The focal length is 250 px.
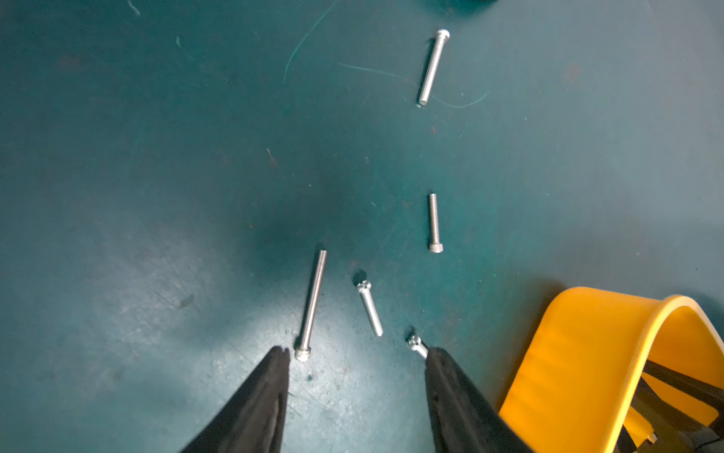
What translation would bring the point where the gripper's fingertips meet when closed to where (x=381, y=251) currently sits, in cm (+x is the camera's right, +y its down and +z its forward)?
(1.3, -3.3, 5.5)

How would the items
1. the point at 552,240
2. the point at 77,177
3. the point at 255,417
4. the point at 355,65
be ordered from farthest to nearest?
the point at 552,240 → the point at 355,65 → the point at 77,177 → the point at 255,417

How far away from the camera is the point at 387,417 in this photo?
0.16 m

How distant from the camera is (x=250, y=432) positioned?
0.06 metres

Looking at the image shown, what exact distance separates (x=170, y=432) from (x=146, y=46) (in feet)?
0.53

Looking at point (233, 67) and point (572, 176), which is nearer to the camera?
point (233, 67)

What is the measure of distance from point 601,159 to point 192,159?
1.010 feet

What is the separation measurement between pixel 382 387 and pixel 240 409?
110 mm

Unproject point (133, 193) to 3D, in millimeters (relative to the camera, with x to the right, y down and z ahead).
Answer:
(-96, -11, 108)

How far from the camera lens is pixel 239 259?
0.406 feet

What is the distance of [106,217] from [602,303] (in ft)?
0.94

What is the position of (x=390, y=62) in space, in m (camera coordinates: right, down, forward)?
(0.018, -0.086, 0.147)

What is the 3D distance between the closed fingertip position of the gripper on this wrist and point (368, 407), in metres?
0.08

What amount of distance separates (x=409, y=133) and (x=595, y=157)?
185 millimetres

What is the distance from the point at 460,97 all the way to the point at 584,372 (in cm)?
18.2

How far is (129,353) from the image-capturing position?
110mm

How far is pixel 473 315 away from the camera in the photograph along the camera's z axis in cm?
17.8

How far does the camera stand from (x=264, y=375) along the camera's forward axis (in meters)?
0.08

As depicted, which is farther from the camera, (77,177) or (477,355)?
(477,355)

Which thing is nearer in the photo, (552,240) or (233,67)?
(233,67)

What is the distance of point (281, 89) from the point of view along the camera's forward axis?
0.417ft

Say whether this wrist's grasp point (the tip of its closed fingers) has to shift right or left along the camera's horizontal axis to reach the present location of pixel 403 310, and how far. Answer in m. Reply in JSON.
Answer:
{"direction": "right", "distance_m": 0.027}

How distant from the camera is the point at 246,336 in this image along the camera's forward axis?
12.6cm

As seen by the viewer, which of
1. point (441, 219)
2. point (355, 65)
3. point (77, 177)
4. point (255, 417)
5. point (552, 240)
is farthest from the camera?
point (552, 240)

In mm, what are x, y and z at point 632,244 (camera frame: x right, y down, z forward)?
(263, 22, 243)

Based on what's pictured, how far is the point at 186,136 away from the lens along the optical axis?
11.4 cm

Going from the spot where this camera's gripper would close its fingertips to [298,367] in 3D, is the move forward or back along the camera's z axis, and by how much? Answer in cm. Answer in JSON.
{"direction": "forward", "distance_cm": 4.1}
